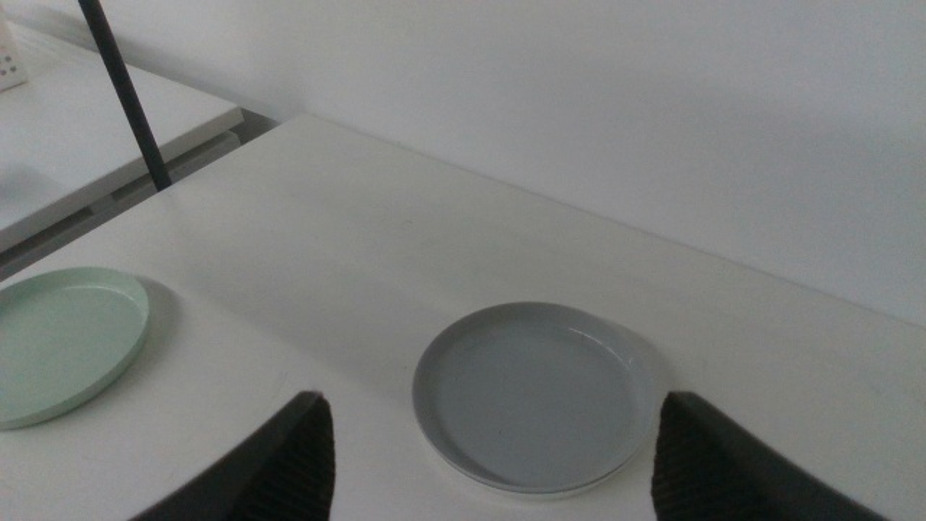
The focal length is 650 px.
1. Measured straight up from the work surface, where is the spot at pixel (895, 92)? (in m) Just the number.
0.178
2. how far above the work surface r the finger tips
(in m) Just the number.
0.326
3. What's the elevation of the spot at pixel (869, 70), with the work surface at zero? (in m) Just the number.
0.189
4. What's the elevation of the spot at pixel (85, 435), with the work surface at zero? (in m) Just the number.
0.000
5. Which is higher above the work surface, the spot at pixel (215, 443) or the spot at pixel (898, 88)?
spot at pixel (898, 88)
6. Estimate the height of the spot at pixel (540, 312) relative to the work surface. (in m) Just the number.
0.016
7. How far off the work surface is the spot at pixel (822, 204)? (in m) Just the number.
0.072
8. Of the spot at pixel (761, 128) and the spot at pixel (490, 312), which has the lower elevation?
spot at pixel (490, 312)
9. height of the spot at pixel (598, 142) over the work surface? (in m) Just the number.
0.070
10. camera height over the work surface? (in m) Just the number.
0.429
